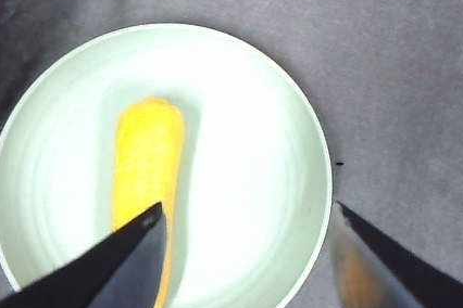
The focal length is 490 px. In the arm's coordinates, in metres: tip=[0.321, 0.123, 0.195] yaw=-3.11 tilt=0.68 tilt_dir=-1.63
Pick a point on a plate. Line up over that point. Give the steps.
Plate: at (264, 132)
Going straight down, the gripper lands at: (225, 249)
Gap right in the picture ≈ 0.023 m
Gap up in the picture ≈ 0.075 m
Picture right, in the arm's axes = (cos(yaw), sin(yaw)) = (cos(-3.11), sin(-3.11)) = (-1.000, -0.032)
Picture up, in the arm's axes = (-sin(yaw), cos(yaw)) = (0.032, -1.000)
Move = gap right × picture right + gap up × picture up = 0.023 × (-1.000, -0.032) + 0.075 × (0.032, -1.000) = (-0.021, -0.076) m
Target = tip + move = (0.321, 0.123) + (-0.021, -0.076) = (0.300, 0.047) m
Length of the move = √((-0.021)² + (-0.076)²) = 0.079 m
Lined up already (within 0.02 m)? 0.079 ≥ 0.02, so no
